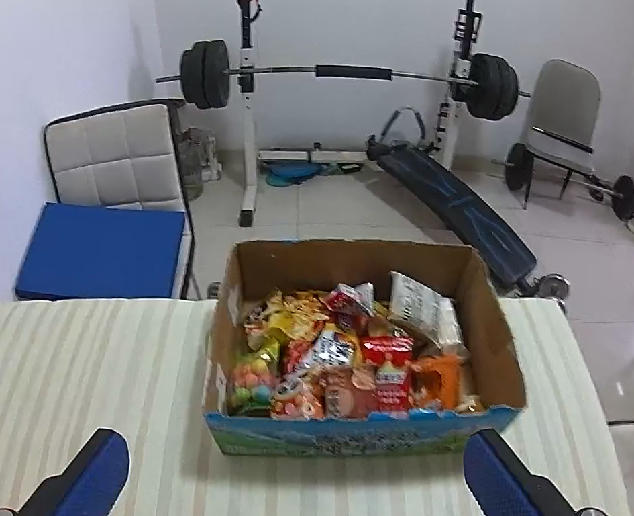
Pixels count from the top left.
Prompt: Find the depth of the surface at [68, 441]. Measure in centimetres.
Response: I'd estimate 42.0 cm.

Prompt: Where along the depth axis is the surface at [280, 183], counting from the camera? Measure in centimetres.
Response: Depth: 216.9 cm.

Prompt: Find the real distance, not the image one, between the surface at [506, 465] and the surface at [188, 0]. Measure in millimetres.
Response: That's roughly 2174 mm.

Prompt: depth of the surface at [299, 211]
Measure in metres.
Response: Roughly 2.003 m from the viewpoint.

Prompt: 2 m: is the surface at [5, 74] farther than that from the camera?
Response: No

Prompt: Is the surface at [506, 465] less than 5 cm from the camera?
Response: No

